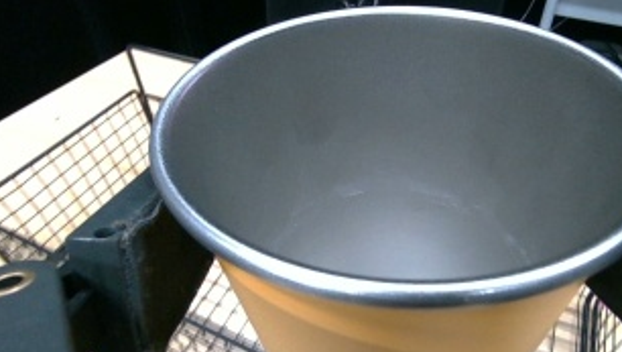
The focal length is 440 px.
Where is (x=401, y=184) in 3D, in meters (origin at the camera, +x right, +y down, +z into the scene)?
(0.025, 0.002, 0.119)

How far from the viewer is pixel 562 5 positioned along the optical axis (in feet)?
4.69

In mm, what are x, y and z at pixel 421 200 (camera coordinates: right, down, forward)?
(30, 7, 118)

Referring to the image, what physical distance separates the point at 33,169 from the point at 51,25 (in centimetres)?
91.9

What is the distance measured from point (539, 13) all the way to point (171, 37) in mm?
1429

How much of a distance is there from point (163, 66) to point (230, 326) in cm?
37.6

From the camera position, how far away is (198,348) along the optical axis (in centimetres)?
28.6

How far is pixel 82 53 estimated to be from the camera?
49.71 inches

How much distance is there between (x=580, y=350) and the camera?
0.844 feet

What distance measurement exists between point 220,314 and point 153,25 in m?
1.32

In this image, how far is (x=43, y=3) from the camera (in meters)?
1.13

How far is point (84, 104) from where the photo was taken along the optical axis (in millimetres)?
507

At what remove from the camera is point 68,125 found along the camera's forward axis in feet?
1.58

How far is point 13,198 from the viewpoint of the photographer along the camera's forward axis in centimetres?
40.3

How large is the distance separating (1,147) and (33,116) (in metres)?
0.05

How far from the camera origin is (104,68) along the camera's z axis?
0.57 m

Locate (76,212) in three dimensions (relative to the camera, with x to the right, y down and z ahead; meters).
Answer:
(-0.191, 0.030, 0.383)
